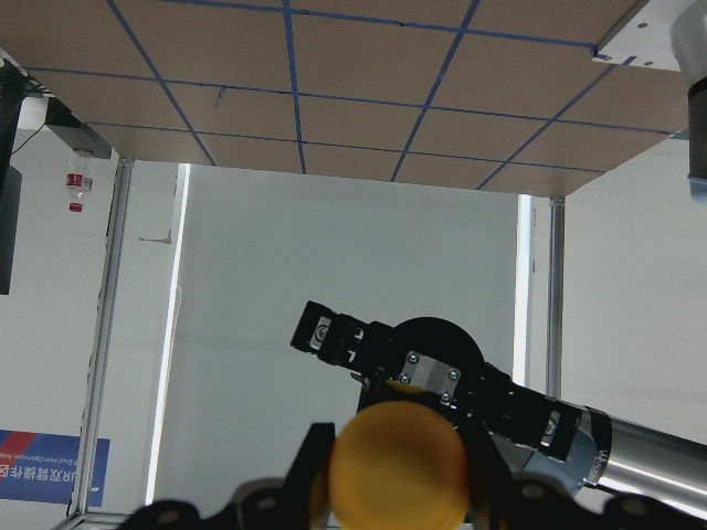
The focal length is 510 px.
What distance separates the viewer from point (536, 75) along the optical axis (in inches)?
31.89

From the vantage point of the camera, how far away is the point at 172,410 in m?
2.364

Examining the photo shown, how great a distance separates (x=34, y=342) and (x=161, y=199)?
2.914ft

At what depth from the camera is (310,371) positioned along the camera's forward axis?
2.395 meters

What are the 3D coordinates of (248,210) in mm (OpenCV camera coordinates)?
(-515, -262, 2455)

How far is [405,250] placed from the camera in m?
2.475

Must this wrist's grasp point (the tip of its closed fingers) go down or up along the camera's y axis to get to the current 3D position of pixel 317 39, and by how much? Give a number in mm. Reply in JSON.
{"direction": "up", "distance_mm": 388}

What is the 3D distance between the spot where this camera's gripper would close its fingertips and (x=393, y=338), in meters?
0.128

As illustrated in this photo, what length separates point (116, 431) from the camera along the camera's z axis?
2363mm

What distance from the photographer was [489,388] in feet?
0.912

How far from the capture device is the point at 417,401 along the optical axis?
0.270m

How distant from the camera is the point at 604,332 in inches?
99.60

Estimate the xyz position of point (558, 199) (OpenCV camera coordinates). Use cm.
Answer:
(57.5, -18.7, 146.0)

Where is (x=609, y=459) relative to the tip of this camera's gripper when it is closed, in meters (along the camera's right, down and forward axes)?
(0.212, 0.115, 0.293)

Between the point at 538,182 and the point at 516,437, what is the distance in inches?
45.81

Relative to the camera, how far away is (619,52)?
0.708 metres

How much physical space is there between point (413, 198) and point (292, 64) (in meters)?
1.712

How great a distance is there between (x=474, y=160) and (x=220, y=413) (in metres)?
1.738

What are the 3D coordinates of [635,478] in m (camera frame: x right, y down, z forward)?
(0.250, 0.191, 0.457)

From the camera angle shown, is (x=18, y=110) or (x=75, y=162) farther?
(x=75, y=162)

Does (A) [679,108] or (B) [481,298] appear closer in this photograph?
(A) [679,108]

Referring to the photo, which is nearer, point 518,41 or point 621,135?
point 518,41

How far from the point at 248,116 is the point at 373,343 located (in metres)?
0.870

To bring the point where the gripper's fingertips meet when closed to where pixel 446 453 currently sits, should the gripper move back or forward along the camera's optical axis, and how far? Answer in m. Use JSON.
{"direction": "back", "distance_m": 0.021}

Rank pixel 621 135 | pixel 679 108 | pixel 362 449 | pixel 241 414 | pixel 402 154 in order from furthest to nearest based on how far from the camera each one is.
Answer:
pixel 241 414 > pixel 402 154 > pixel 621 135 > pixel 679 108 > pixel 362 449

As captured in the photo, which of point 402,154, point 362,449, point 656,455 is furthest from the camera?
point 402,154

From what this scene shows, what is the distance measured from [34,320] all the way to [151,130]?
1.708 metres
